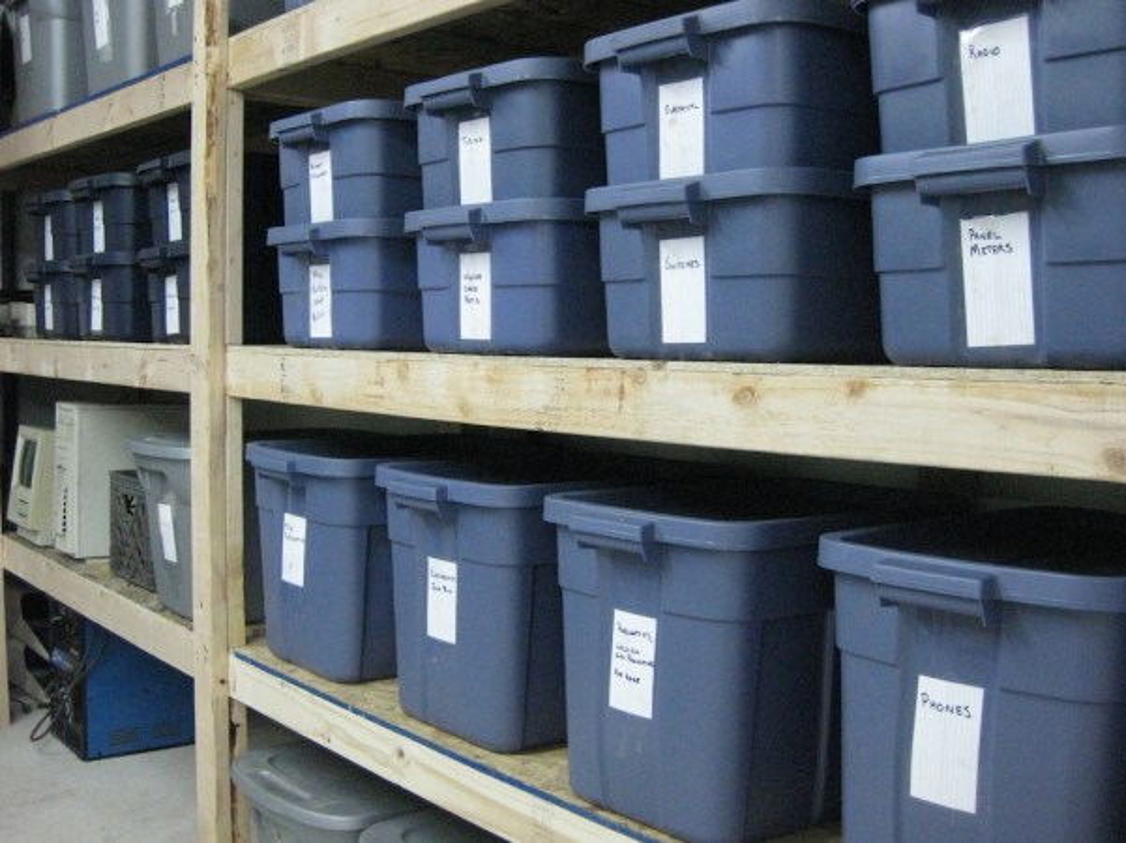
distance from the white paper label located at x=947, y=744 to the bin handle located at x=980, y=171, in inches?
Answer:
Approximately 21.6 in.
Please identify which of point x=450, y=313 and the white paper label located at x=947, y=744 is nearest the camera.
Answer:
The white paper label located at x=947, y=744 is closest.
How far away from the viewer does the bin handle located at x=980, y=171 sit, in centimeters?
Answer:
Approximately 176.2 cm.
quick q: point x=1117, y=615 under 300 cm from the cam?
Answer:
yes
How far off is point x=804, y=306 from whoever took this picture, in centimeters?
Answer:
That's 199.5 cm.
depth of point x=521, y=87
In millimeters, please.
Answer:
Roughly 2321 mm from the viewpoint.
